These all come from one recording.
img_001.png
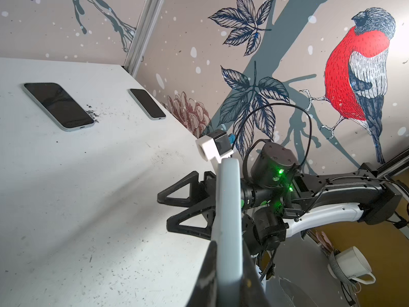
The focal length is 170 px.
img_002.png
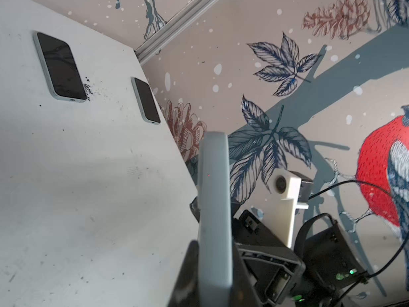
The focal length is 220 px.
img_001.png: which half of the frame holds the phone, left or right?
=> left
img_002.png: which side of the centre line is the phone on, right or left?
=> left
